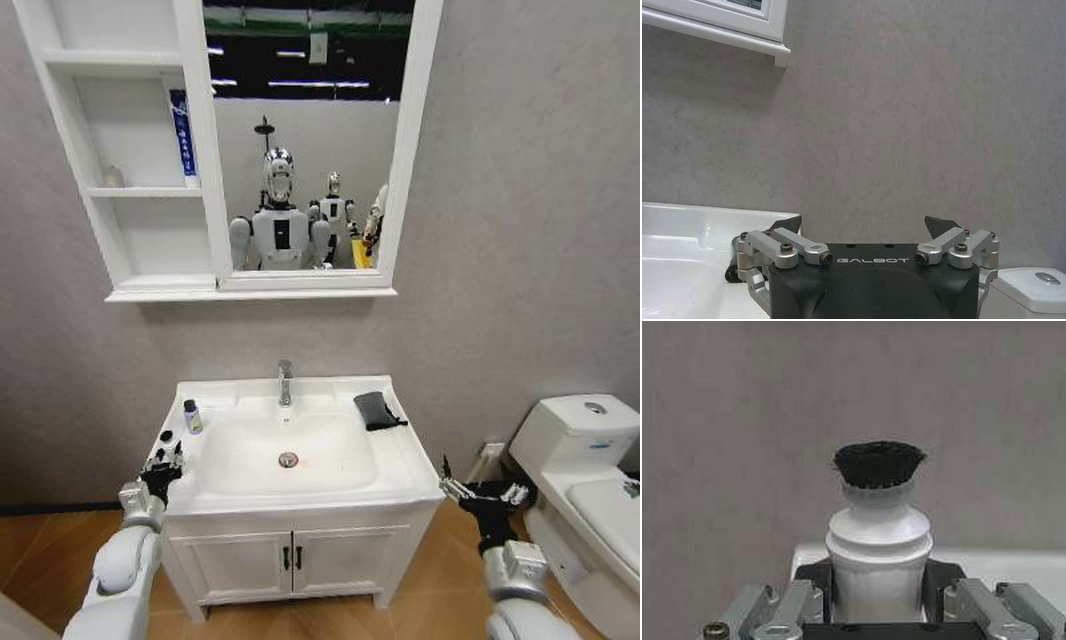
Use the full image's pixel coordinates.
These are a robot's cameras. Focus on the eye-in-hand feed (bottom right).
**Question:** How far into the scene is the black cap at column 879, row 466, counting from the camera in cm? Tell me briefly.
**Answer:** Roughly 19.0 cm.

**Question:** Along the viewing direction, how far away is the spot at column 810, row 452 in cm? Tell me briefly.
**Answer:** Estimated at 54.7 cm.

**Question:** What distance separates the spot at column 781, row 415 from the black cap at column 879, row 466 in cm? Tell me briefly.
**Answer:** Roughly 36.5 cm.

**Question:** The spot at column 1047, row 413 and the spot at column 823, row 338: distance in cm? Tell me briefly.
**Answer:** It comes to 23.1 cm.

